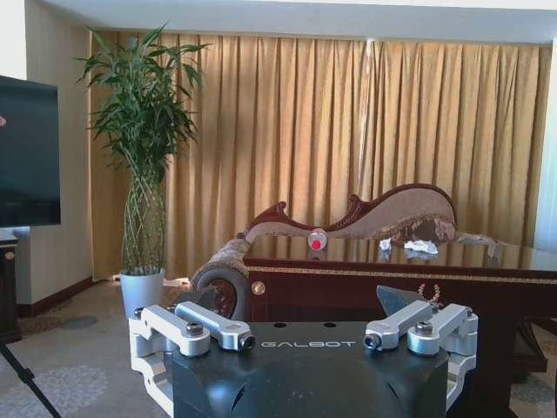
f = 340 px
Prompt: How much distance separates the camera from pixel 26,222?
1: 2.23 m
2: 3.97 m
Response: 1

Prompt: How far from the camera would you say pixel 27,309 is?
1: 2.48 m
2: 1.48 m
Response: 1

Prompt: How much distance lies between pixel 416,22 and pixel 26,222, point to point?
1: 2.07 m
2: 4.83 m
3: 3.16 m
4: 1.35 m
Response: 3

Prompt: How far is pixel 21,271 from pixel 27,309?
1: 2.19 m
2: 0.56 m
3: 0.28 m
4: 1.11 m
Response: 3

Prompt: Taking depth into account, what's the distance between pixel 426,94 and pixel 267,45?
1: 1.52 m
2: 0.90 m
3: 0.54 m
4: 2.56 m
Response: 1

